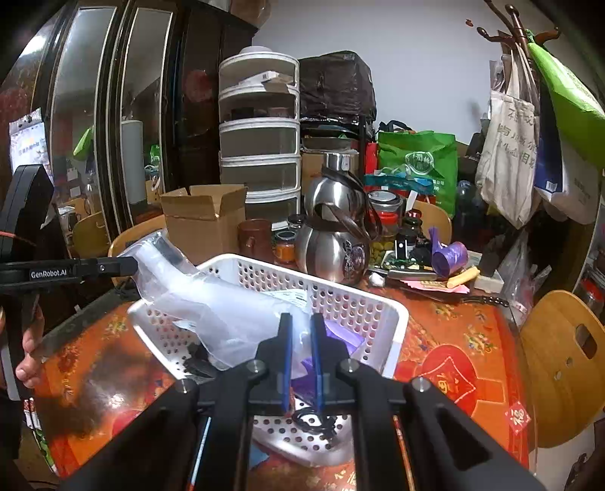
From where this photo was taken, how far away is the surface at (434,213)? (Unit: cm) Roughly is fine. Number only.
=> 84
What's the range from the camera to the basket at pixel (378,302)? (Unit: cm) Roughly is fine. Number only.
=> 27
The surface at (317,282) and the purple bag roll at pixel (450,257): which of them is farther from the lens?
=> purple bag roll at pixel (450,257)
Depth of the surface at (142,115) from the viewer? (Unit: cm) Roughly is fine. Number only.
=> 174
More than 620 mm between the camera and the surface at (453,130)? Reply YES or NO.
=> YES
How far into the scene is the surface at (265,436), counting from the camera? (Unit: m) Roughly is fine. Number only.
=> 0.13
